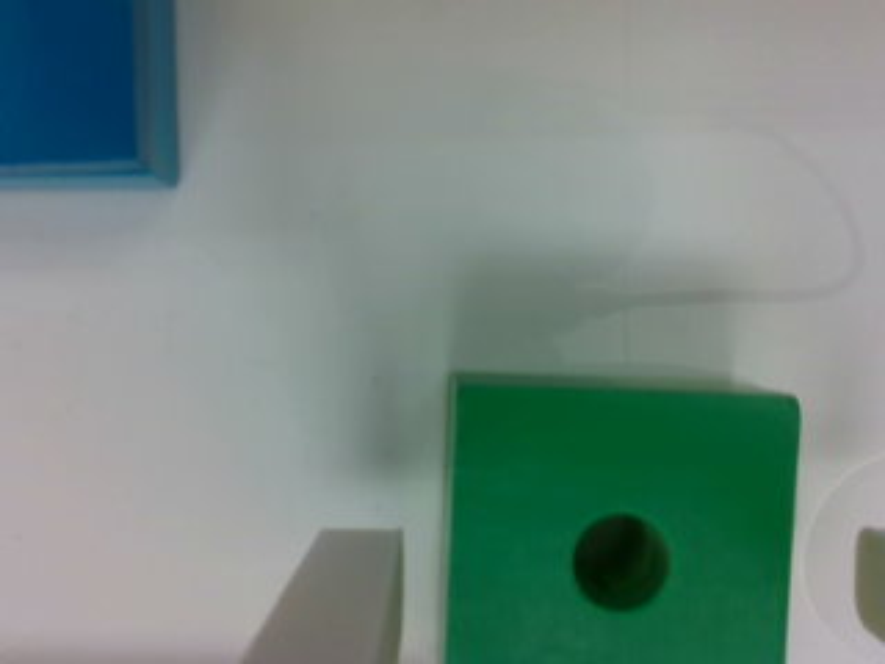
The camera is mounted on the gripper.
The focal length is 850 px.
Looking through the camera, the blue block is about 14 centimeters away.
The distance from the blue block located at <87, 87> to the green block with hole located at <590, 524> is 11 centimeters.
